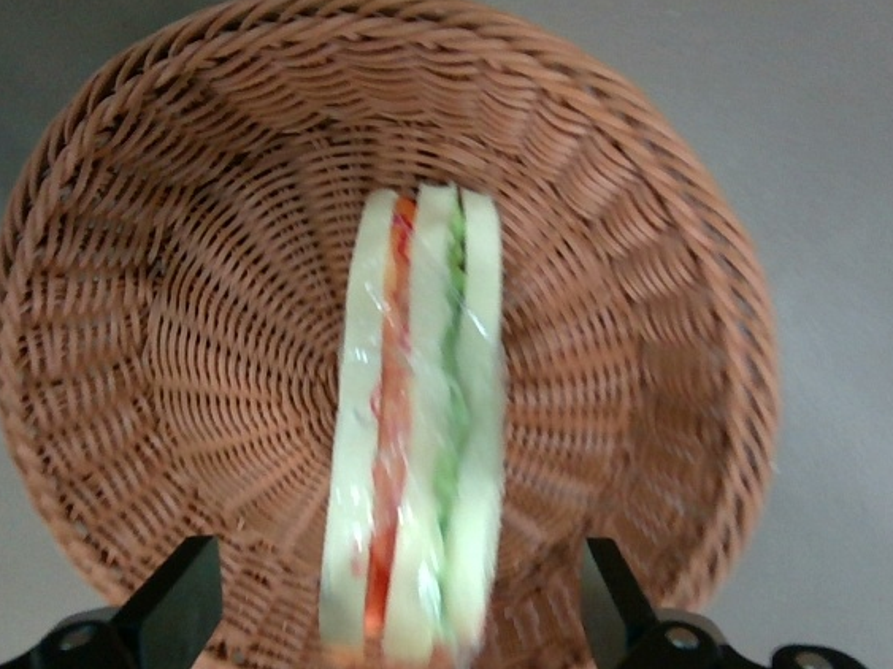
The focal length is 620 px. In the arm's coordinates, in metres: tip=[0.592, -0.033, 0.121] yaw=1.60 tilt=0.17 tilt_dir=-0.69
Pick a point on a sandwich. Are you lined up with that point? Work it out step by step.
Sandwich: at (416, 436)
Going straight down, the gripper lands at: (408, 537)
Gap right in the picture: about 0.000 m
Gap up in the picture: about 0.021 m
Picture right, in the arm's axes = (cos(yaw), sin(yaw)) = (cos(1.60), sin(1.60)) = (-0.029, 1.000)
Picture up, in the arm's axes = (-sin(yaw), cos(yaw)) = (-1.000, -0.029)
Move = gap right * picture right + gap up * picture up = 0.000 * (-0.029, 1.000) + 0.021 * (-1.000, -0.029) = (-0.021, -0.001) m
New position = tip + move = (0.592, -0.033) + (-0.021, -0.001) = (0.571, -0.034) m
Distance to move = sqrt((-0.021)^2 + (-0.001)^2) = 0.021 m
Lined up (within 0.02 m)? 0.021 >= 0.02, so no
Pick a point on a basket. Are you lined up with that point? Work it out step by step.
Basket: at (148, 278)
Going straight down, the gripper lands at: (408, 537)
Gap right in the picture: about -0.132 m
Gap up in the picture: about 0.051 m
Picture right, in the arm's axes = (cos(yaw), sin(yaw)) = (cos(1.60), sin(1.60)) = (-0.029, 1.000)
Picture up, in the arm's axes = (-sin(yaw), cos(yaw)) = (-1.000, -0.029)
Move = gap right * picture right + gap up * picture up = -0.132 * (-0.029, 1.000) + 0.051 * (-1.000, -0.029) = (-0.047, -0.133) m
New position = tip + move = (0.592, -0.033) + (-0.047, -0.133) = (0.545, -0.166) m
Distance to move = sqrt((-0.047)^2 + (-0.133)^2) = 0.141 m
Lined up (within 0.02 m)? 0.141 >= 0.02, so no
